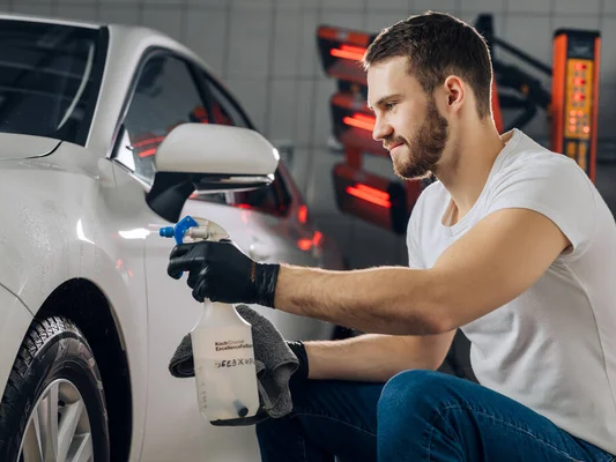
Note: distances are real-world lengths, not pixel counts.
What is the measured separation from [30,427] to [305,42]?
678 cm

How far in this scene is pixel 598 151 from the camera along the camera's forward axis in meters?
7.74

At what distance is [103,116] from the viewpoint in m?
2.00

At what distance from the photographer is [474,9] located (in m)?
7.81

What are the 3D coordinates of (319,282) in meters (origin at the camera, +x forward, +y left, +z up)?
(1.57, -0.02, -0.08)

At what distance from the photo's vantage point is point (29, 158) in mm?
1649

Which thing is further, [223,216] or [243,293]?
[223,216]

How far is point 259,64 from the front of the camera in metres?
8.01

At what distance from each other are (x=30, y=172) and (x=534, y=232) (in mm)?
801

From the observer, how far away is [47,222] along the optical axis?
59.1 inches

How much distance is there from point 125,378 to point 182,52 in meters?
1.08

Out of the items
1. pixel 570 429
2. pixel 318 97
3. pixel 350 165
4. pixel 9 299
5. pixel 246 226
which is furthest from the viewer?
pixel 318 97

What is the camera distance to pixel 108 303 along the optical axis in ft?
5.66

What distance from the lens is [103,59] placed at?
2.15 m

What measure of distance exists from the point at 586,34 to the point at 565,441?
380 cm

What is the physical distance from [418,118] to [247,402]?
585mm

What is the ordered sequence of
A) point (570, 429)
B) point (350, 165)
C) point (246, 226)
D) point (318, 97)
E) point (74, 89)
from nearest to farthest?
1. point (570, 429)
2. point (74, 89)
3. point (246, 226)
4. point (350, 165)
5. point (318, 97)

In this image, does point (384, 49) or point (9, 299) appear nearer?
point (9, 299)

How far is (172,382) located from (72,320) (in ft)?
1.31

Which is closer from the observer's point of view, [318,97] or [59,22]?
[59,22]

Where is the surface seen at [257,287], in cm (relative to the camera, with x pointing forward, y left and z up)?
(157, 8, -9)

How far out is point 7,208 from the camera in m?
1.41

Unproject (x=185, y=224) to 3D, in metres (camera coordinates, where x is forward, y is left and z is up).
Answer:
(1.65, 0.20, 0.01)
